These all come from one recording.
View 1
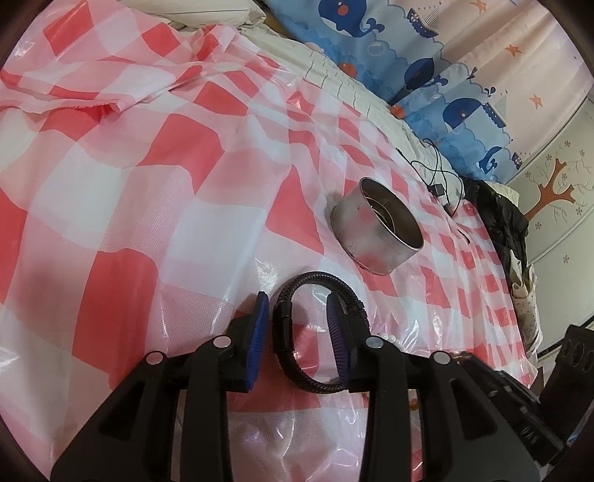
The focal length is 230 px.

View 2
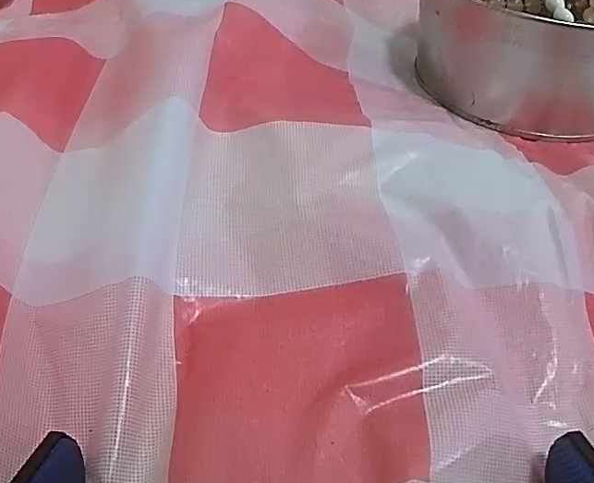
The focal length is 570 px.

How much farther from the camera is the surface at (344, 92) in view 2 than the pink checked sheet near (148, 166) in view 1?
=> 8.1cm
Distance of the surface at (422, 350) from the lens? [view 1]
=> about 18.8cm
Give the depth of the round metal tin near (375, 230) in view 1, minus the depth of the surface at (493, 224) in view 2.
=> 4.4cm
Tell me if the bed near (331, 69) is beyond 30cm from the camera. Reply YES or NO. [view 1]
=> YES
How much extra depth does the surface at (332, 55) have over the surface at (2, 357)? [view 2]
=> about 9.0cm
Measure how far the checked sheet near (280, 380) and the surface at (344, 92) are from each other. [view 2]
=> about 10.8cm
